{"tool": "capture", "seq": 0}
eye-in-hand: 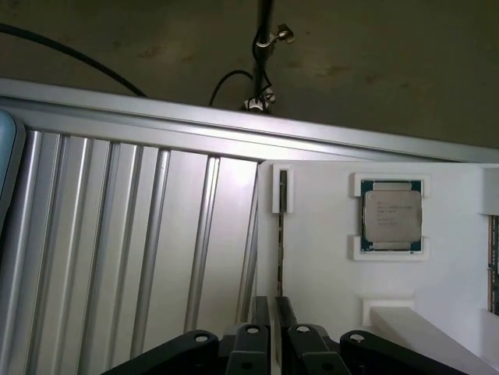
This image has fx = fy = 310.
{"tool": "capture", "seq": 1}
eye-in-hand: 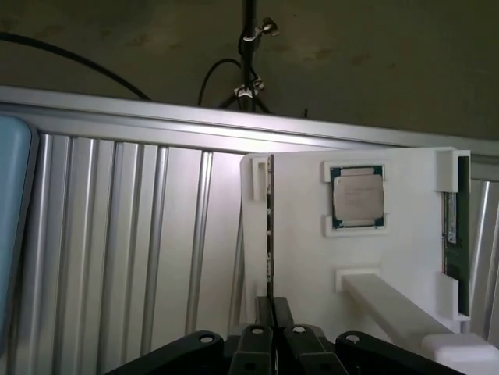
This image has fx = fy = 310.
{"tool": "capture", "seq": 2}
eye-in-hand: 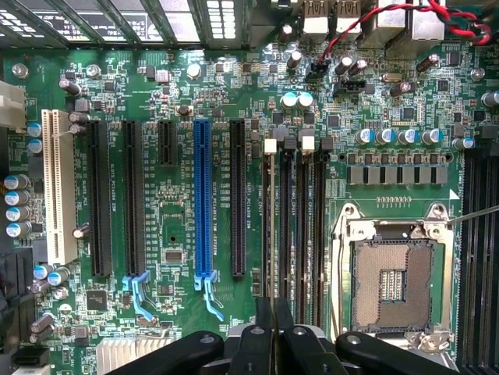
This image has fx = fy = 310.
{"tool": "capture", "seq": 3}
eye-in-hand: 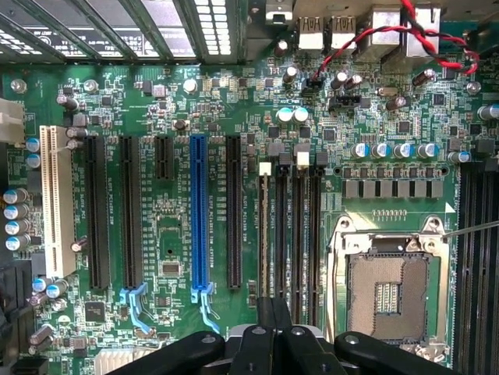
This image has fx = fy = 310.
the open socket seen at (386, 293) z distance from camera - 0.193 meters.
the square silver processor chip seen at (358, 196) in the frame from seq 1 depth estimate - 0.262 meters.
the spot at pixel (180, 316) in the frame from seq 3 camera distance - 0.192 meters.
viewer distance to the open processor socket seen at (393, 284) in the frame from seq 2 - 0.191 meters.
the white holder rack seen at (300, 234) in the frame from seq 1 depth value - 0.275 meters.
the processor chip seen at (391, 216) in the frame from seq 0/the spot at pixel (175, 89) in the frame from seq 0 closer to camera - The processor chip seen at (391, 216) in the frame from seq 0.
